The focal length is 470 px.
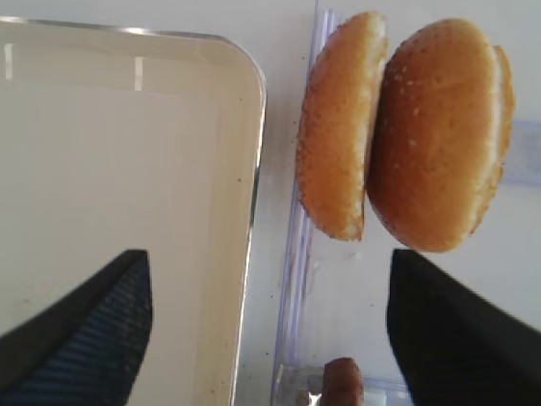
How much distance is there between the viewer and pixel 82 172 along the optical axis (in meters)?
0.266

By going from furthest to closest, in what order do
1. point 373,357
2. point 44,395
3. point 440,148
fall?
point 373,357
point 440,148
point 44,395

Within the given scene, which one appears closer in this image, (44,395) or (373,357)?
(44,395)

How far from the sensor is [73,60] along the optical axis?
0.258m

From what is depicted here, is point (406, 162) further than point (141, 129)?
No

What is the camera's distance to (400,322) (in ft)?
0.369

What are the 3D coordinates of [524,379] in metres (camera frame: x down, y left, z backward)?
(0.024, -0.034, -0.065)

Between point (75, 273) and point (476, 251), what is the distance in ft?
0.730

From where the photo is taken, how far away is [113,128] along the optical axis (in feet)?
0.858

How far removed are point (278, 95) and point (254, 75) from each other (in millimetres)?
17

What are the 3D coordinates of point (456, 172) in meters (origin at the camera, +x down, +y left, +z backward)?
(-0.010, -0.060, -0.153)

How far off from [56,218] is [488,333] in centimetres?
24.8

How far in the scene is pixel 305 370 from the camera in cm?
27.1

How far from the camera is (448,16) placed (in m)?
0.239

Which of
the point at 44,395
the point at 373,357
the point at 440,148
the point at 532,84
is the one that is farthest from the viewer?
the point at 373,357

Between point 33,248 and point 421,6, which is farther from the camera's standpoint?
point 33,248

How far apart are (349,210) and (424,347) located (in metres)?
0.070

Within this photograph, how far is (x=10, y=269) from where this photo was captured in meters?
0.275

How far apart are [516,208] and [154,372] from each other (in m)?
0.219

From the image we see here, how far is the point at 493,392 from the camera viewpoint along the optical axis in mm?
71

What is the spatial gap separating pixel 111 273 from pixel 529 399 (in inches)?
3.17

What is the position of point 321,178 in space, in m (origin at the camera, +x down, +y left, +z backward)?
(-0.009, -0.018, -0.165)

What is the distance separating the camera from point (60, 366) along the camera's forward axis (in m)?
0.075
